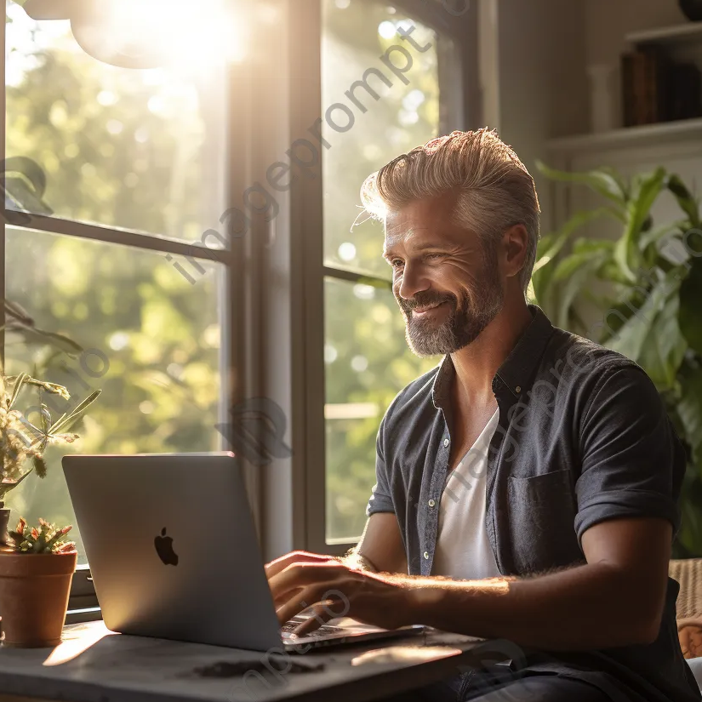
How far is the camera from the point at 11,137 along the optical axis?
1893mm

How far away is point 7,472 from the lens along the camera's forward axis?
1454 millimetres

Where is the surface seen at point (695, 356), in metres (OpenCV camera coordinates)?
(0.95, 0.01, 3.02)

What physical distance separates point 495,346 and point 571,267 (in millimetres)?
1408

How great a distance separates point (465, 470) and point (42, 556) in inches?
28.7

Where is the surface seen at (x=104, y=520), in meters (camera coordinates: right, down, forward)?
(-0.31, 0.21, 1.36)

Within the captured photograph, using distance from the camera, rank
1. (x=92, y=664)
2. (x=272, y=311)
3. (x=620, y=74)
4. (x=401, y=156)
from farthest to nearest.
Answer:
(x=620, y=74), (x=272, y=311), (x=401, y=156), (x=92, y=664)

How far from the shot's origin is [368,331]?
2.94 metres

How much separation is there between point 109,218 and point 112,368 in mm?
299

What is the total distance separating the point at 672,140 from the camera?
360 centimetres

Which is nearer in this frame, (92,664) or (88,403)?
(92,664)

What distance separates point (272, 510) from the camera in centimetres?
254

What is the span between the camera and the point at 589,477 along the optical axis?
1.52 metres

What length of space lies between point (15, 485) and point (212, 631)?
14.8 inches

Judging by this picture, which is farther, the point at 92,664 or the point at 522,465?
the point at 522,465

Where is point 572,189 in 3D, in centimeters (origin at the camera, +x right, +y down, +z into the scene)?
(77, -56, 383)

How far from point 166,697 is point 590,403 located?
2.66 feet

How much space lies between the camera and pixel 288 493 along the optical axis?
252 cm

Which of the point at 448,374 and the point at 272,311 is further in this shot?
the point at 272,311

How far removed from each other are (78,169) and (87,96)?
180 millimetres

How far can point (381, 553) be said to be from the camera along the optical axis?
6.18ft

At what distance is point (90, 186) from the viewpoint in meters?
2.12

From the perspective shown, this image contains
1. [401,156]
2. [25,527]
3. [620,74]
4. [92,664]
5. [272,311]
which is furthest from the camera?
[620,74]
